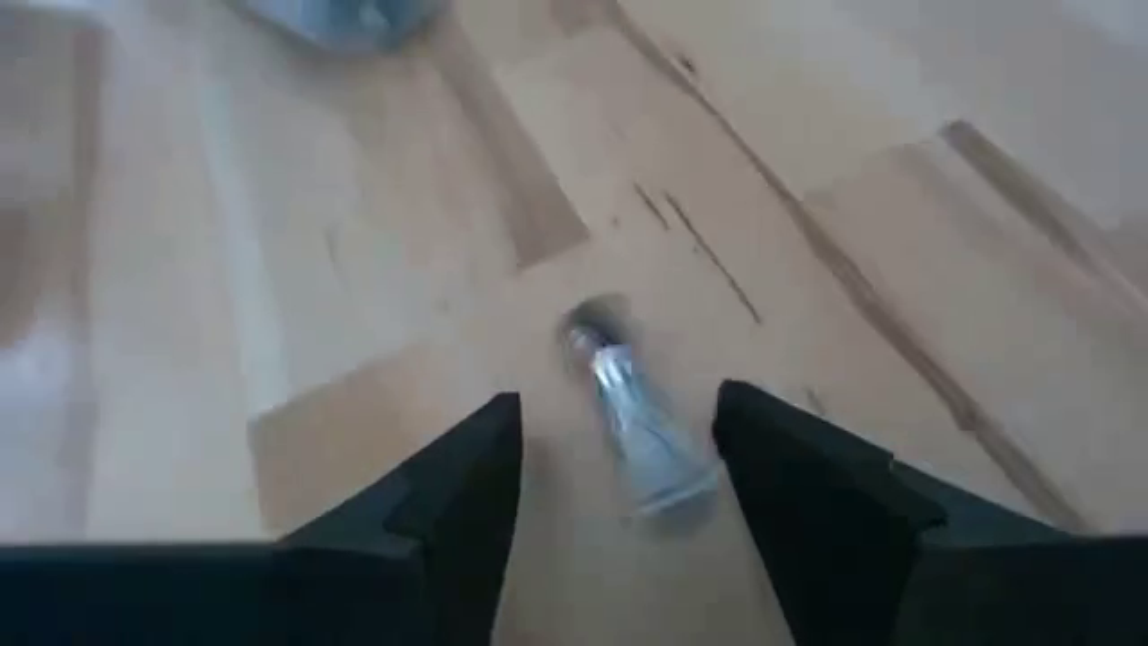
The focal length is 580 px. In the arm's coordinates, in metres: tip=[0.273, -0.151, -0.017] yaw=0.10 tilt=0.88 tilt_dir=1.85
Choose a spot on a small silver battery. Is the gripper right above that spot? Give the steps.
Small silver battery: at (632, 431)
Spot straight below the gripper: (627, 423)
Gap right in the picture ≈ 0.001 m
Gap up in the picture ≈ -0.002 m
Picture right, in the arm's axes = (cos(yaw), sin(yaw)) = (cos(0.10), sin(0.10)) = (0.995, 0.100)
Picture up, in the arm's axes = (-sin(yaw), cos(yaw)) = (-0.100, 0.995)
Move = gap right × picture right + gap up × picture up = 0.001 × (0.995, 0.100) + (-0.002) × (-0.100, 0.995) = (0.001, -0.002) m
New position = tip + move = (0.273, -0.151) + (0.001, -0.002) = (0.274, -0.153) m
Distance to move = √(0.001² + (-0.002)²) = 0.002 m
Lined up (within 0.02 m)? 0.002 < 0.02, so yes
